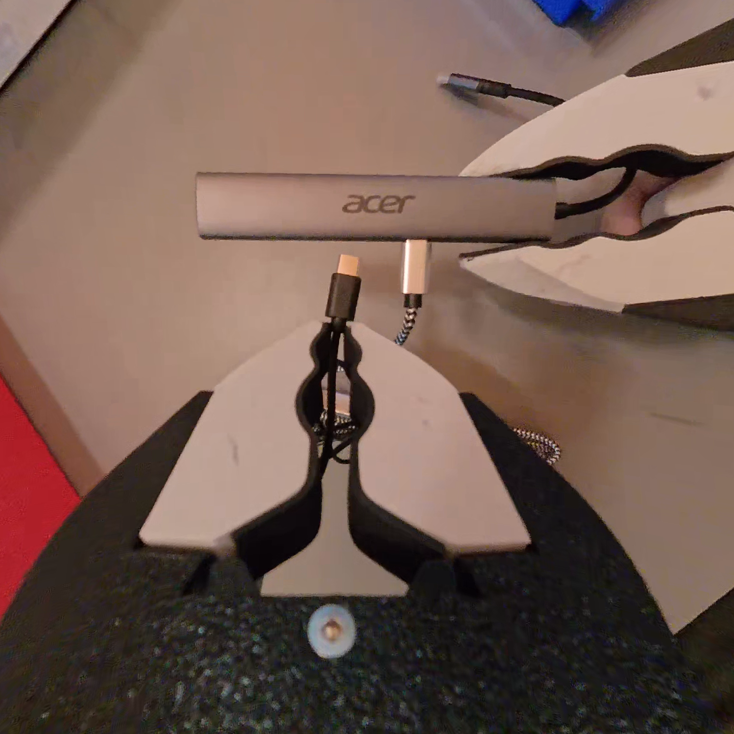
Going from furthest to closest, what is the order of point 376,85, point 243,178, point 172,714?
point 376,85, point 243,178, point 172,714

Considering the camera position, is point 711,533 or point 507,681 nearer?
point 507,681

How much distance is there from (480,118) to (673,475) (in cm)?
24.3

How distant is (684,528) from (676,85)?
23.9cm

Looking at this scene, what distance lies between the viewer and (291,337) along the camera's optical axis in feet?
0.373

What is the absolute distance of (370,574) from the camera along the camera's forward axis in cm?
26.7

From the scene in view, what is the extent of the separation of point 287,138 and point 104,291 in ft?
0.547

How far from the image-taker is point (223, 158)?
0.256 metres

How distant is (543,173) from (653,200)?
2.74 inches

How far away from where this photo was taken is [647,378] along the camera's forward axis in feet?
0.819

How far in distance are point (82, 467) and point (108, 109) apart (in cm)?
25.7

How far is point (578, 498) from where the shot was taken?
0.243 ft

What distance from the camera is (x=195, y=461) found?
7.4 cm

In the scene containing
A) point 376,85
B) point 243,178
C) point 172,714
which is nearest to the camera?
point 172,714

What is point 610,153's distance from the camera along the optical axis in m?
0.133

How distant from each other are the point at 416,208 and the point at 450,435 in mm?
83

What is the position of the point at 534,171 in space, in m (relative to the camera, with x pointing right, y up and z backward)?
(0.054, 0.065, -0.135)

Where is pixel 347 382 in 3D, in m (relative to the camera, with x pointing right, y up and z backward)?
(-0.015, -0.009, -0.251)

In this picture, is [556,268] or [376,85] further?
[376,85]

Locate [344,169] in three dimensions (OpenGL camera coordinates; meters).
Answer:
(-0.016, 0.128, -0.252)

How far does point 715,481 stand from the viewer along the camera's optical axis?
9.87 inches

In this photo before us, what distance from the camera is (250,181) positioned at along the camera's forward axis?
0.127m

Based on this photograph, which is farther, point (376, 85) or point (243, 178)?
point (376, 85)
